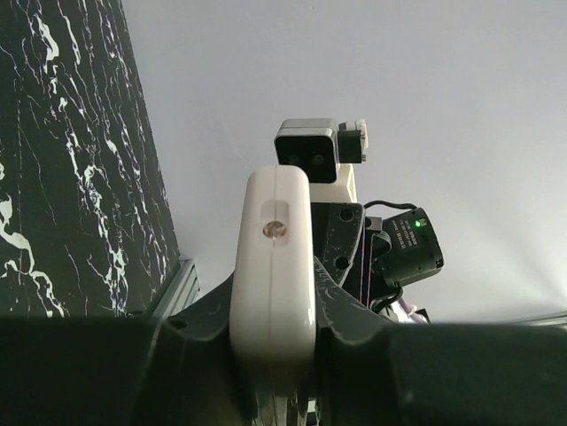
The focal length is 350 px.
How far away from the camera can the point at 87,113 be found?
1.352 ft

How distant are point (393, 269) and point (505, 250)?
671mm

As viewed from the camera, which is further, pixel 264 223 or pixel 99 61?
pixel 99 61

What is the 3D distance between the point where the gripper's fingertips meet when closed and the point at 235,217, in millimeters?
618

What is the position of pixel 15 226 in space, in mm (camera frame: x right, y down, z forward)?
(-217, 8, 275)

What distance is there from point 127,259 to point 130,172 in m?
0.136

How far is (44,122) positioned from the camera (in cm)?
33.0

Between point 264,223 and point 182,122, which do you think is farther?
point 182,122

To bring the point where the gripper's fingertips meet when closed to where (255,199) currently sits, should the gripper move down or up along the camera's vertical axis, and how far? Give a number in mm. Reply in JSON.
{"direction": "up", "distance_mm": 24}

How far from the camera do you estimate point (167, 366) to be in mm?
42

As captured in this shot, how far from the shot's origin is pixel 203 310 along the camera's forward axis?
85mm

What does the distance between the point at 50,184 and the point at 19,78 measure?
0.096m

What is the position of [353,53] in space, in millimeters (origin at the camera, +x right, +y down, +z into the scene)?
(136, -320, 676)

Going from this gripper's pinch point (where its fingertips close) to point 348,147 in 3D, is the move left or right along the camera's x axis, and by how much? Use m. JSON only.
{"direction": "right", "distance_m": 0.047}

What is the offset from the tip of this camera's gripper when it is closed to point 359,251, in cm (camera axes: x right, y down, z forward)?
(4.9, 0.3, 7.2)

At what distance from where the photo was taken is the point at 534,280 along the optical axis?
2.759ft

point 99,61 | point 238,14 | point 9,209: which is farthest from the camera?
point 238,14

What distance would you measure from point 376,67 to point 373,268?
1.701 feet

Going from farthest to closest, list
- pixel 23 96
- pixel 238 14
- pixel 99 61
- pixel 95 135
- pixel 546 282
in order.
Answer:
1. pixel 546 282
2. pixel 238 14
3. pixel 99 61
4. pixel 95 135
5. pixel 23 96

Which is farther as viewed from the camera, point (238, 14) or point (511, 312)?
point (511, 312)

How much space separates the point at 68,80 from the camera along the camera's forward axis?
15.07 inches

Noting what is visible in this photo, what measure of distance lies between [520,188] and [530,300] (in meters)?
0.299

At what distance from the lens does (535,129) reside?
734 millimetres

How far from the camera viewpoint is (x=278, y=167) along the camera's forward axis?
0.102 meters

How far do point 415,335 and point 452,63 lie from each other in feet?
2.615

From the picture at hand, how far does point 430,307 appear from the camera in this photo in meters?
0.854

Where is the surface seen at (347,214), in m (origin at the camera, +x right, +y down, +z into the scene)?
(0.041, -0.001, 0.223)
